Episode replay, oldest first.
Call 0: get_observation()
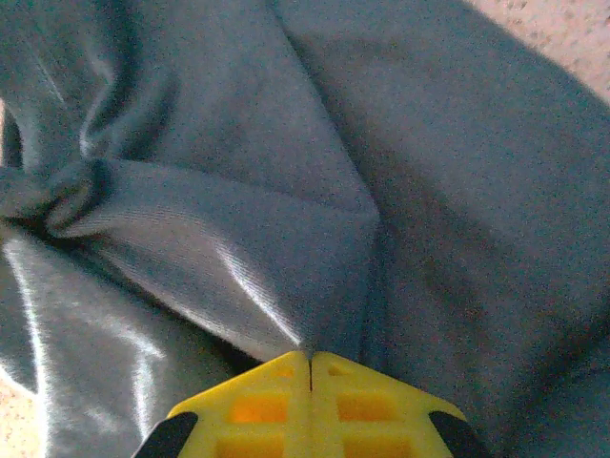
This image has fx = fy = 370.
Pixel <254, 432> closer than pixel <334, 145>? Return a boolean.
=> true
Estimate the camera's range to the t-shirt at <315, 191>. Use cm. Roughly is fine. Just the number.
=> 14
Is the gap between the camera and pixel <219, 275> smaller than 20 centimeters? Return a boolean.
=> true
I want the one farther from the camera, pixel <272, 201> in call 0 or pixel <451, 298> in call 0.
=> pixel <451, 298> in call 0
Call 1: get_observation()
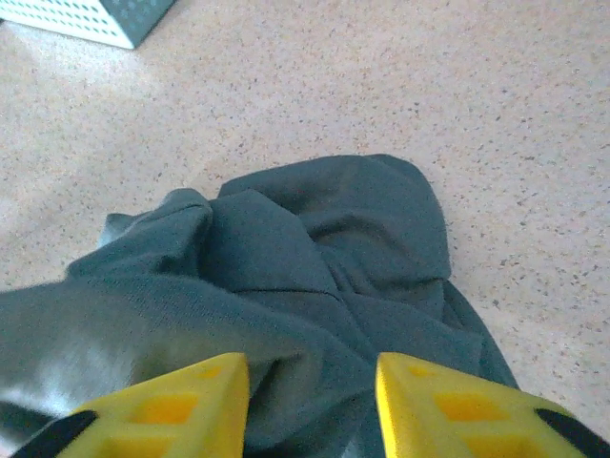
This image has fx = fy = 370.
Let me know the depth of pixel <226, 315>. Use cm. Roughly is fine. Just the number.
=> 11
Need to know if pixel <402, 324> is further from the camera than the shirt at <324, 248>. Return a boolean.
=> false
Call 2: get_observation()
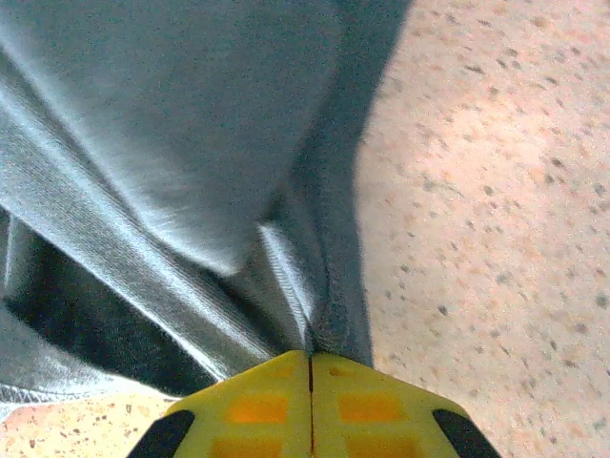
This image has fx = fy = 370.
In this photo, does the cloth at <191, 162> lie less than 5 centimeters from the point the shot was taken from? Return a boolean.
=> false
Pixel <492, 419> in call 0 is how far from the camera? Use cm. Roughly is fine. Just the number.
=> 13
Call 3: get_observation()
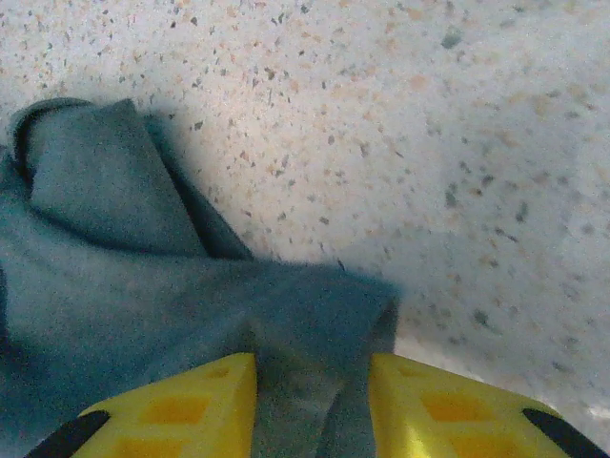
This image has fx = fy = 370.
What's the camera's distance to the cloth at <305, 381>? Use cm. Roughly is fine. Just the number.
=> 9
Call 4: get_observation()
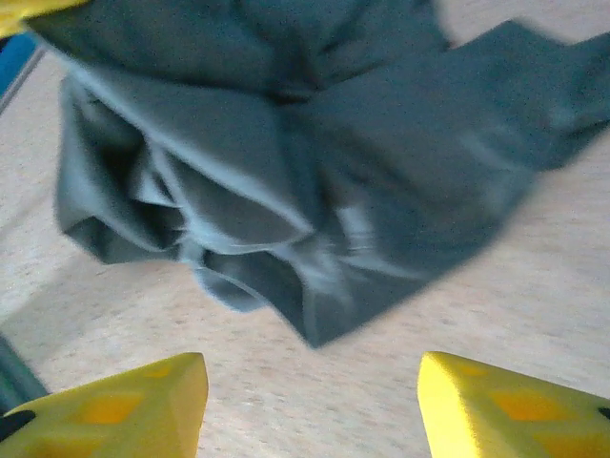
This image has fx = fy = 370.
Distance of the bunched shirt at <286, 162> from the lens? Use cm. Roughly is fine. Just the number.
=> 20
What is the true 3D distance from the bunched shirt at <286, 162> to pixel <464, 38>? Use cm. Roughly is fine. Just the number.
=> 19
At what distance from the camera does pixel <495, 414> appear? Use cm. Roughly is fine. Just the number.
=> 6
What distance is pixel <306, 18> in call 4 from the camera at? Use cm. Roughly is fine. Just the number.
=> 29
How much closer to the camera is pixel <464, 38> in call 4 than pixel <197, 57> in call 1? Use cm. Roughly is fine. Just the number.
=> 14
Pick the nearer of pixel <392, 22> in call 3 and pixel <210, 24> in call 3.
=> pixel <392, 22> in call 3
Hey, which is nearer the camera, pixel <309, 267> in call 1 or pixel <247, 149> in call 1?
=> pixel <309, 267> in call 1
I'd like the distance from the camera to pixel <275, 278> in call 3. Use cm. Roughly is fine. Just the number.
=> 11
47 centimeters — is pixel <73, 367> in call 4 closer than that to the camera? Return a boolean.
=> true
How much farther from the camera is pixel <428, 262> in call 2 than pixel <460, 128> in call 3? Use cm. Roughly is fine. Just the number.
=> 3
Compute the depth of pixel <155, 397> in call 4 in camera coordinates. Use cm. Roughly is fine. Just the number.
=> 7
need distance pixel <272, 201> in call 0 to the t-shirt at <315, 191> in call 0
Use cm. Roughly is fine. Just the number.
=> 3
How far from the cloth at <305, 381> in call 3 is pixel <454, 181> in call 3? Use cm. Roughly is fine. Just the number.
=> 6
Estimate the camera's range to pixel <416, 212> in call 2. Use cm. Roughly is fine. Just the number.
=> 12
